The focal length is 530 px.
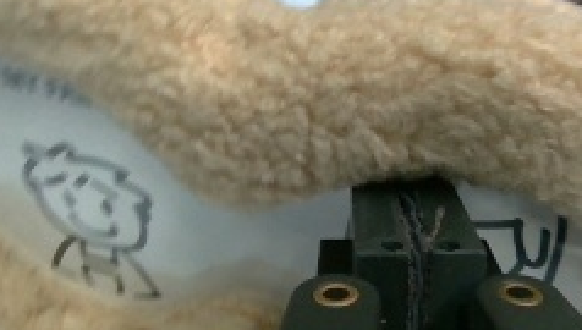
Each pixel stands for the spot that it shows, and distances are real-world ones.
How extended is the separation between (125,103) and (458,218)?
2.37 inches

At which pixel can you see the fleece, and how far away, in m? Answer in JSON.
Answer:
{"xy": [416, 94], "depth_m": 0.086}

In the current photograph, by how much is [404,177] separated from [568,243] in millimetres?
34

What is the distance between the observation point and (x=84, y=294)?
164 millimetres

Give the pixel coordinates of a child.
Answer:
(91, 213)

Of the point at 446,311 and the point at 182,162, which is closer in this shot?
the point at 446,311

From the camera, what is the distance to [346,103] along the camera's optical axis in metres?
0.089

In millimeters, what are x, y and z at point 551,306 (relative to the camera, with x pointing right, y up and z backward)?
(34, -19, -66)

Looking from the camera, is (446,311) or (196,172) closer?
(446,311)

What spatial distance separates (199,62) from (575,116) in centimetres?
6.2

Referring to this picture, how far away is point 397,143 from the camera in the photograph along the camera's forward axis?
0.091 m

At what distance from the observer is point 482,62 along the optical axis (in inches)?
3.27

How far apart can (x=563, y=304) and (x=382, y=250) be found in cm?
2.6

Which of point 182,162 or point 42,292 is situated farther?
point 42,292

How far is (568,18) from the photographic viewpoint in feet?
0.278

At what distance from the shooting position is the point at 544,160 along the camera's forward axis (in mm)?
85

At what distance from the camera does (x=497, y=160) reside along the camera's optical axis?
0.088m

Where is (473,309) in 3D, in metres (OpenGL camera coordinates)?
(0.025, -0.020, -0.070)

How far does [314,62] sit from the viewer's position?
0.090 metres
